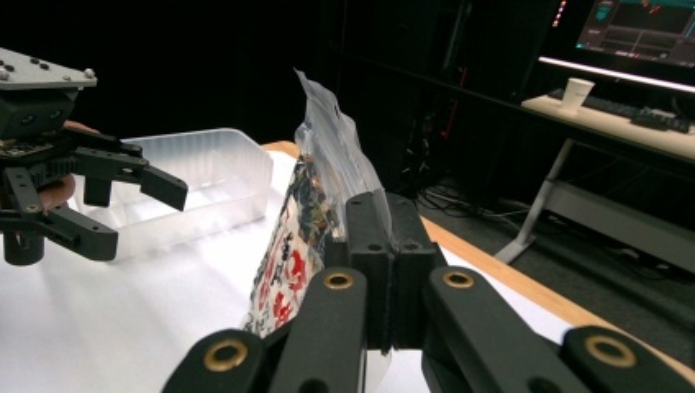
closer: the container at (204, 179) or point (631, 293): The container at (204, 179)
cup position in the image: (577, 90)
